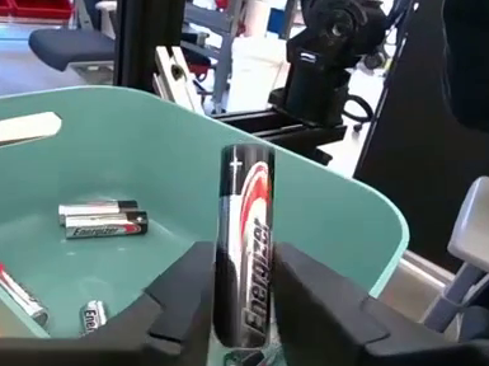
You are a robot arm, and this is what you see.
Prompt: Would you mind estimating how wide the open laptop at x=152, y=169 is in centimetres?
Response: Not visible

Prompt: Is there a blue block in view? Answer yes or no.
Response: No

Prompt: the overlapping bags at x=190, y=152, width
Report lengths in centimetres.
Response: Overlapping bags not found

